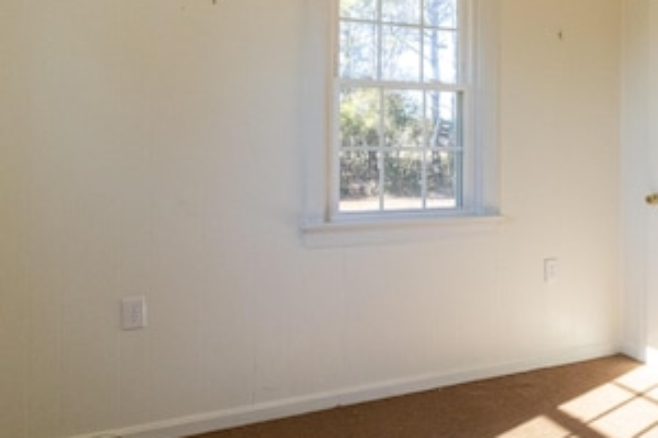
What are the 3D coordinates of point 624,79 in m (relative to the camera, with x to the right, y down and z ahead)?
(1.72, -0.81, 3.55)

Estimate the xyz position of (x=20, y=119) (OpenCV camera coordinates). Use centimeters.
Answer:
(-113, -39, 274)

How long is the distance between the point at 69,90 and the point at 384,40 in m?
1.39

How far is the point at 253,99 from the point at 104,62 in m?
0.59

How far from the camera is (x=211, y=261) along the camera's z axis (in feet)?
9.83

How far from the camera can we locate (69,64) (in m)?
2.77

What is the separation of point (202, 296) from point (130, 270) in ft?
1.01

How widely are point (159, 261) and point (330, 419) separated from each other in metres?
1.02

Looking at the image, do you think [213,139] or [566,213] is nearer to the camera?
[213,139]

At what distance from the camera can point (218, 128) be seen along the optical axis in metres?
2.96

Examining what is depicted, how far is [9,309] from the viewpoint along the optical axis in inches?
110

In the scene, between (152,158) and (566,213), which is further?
(566,213)

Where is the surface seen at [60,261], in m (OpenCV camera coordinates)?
(-1.00, 0.16, 2.82)

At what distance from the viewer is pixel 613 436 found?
8.78 ft

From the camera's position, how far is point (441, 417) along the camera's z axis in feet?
9.87

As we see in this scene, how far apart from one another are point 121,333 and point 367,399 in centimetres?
114

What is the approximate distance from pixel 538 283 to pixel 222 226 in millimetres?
1717

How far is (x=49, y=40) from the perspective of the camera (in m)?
2.75

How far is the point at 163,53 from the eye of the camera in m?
2.87

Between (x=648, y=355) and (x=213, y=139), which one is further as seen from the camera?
(x=648, y=355)

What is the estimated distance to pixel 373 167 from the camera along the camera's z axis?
325 centimetres
